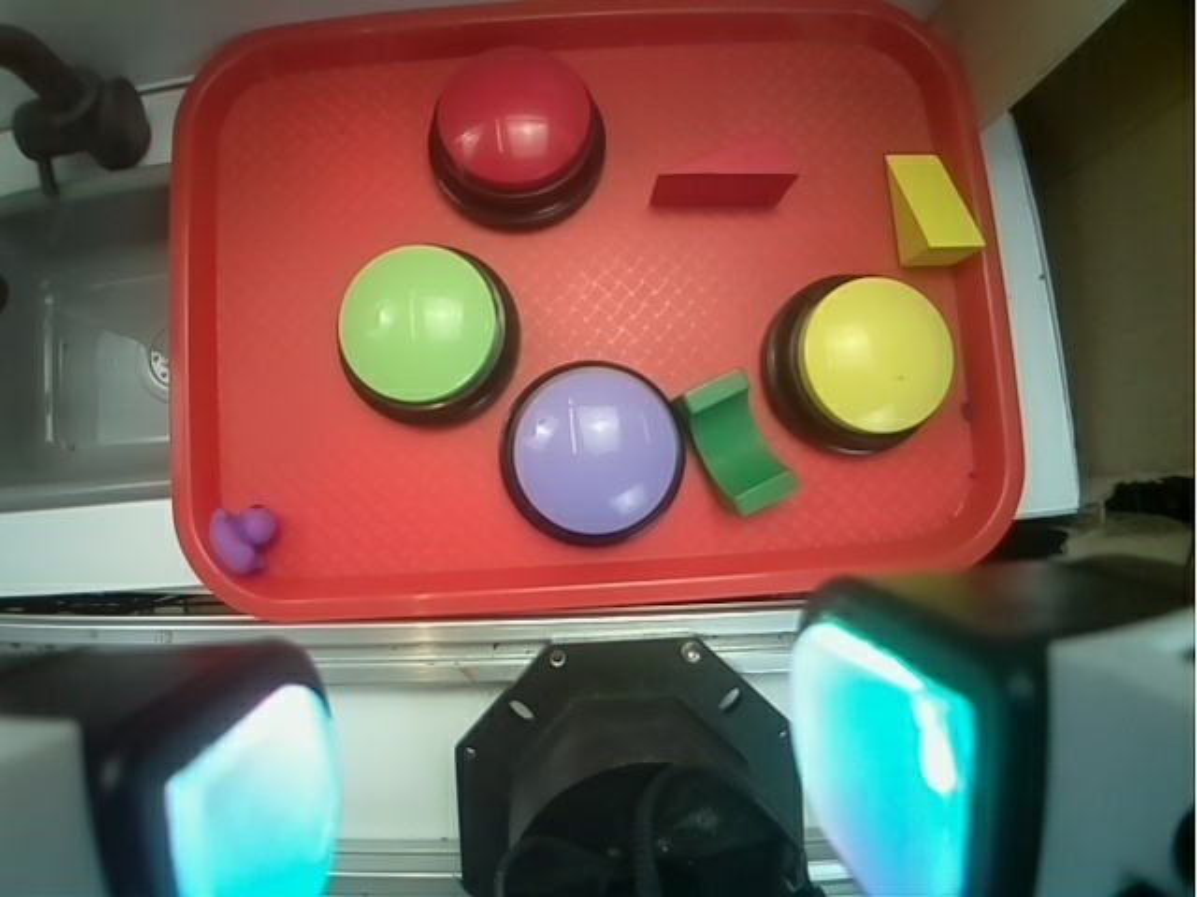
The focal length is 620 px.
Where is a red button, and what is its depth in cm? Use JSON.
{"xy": [513, 111], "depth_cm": 28.7}
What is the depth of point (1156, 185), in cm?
25.9
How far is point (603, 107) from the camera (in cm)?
31.6
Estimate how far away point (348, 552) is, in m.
0.300
